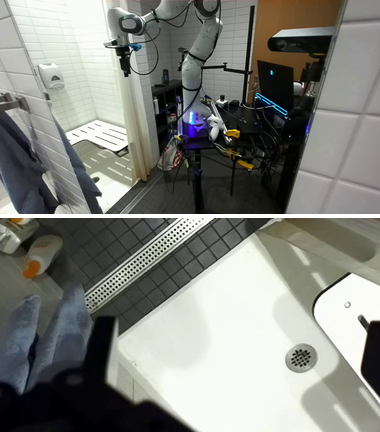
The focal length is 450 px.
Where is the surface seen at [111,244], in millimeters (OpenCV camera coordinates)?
(-253, -261, 1431)

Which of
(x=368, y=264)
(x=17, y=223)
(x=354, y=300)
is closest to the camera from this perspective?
(x=368, y=264)

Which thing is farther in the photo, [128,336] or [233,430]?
[233,430]

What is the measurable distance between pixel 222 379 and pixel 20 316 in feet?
3.315

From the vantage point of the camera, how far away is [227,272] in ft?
4.917

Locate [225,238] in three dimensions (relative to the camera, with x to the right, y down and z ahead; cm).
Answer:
(11.4, -28.0, 144.3)

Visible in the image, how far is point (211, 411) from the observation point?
1731 millimetres

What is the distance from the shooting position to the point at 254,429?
177.1 cm

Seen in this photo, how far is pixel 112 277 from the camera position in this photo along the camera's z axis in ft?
4.861

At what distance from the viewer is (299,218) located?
4.230ft

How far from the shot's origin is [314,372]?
1.684 meters

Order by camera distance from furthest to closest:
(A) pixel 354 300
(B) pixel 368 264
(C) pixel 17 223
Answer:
(C) pixel 17 223 → (A) pixel 354 300 → (B) pixel 368 264

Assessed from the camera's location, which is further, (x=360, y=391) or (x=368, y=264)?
(x=360, y=391)

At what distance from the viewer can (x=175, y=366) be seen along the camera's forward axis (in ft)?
5.384

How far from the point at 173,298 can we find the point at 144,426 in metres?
1.433

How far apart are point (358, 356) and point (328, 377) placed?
0.656 m

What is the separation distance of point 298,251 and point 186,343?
493mm

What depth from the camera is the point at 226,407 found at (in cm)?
172.6

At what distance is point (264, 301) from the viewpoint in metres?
1.551

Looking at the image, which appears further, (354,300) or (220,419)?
(220,419)

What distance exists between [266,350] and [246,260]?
34.5 centimetres

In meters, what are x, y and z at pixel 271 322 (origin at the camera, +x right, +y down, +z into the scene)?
(0.279, -0.010, 1.588)

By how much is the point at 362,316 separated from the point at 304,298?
0.526 m
